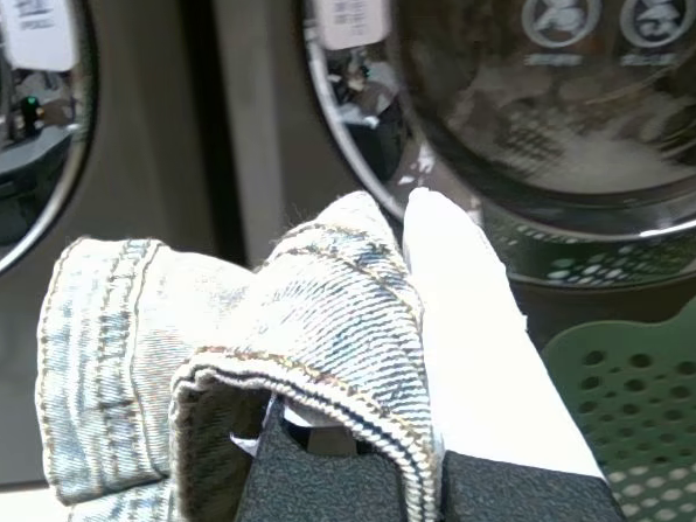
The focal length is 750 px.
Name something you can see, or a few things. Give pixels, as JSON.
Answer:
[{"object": "faded grey-blue denim garment", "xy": [231, 338]}]

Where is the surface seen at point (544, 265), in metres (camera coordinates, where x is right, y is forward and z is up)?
(0.176, 0.690, -0.004)

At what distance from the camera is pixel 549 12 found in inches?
22.32

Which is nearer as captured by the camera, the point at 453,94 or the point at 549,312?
the point at 453,94

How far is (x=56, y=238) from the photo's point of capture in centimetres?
67.6

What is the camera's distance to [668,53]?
1.930ft

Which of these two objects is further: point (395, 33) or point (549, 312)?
point (549, 312)

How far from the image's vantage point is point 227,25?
585 millimetres

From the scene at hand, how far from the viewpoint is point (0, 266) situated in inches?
26.95

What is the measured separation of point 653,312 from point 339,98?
37.5 cm

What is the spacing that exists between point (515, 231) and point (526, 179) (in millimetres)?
47

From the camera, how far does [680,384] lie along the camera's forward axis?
676mm

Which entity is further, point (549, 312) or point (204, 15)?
point (549, 312)

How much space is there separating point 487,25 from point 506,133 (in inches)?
3.83

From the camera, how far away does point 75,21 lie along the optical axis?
1.862 ft

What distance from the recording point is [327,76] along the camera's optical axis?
0.583 m

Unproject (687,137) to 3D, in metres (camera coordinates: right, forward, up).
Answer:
(0.284, 0.645, 0.105)

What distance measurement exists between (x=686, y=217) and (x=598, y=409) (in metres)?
0.189
